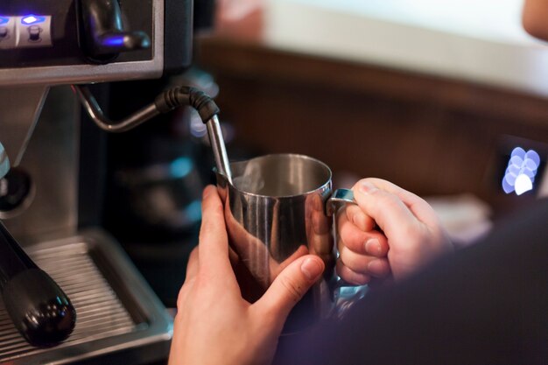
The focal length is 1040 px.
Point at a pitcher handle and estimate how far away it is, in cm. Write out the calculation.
Location: (338, 284)
Edges: (338, 189), (344, 314)
Size in the image = sqrt((344 - 338)^2 + (314 - 189)^2) = 125 px
Real size ≈ 9.0 cm
Depth = focal length * real size / size in the image = 1040 * 9.0 / 125 = 74.9 cm
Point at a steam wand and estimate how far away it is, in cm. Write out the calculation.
Location: (161, 108)
Edges: (73, 90), (221, 130)
Size in the image = sqrt((221 - 73)^2 + (130 - 90)^2) = 153 px
Real size ≈ 10.7 cm
Depth = focal length * real size / size in the image = 1040 * 10.7 / 153 = 72.7 cm
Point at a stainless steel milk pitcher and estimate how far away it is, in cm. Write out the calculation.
Location: (285, 226)
Edges: (263, 156), (315, 319)
Size in the image = sqrt((315 - 263)^2 + (319 - 156)^2) = 171 px
Real size ≈ 11.8 cm
Depth = focal length * real size / size in the image = 1040 * 11.8 / 171 = 71.8 cm
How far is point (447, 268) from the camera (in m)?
0.612
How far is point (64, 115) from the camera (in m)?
0.878
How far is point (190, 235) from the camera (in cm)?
108.1
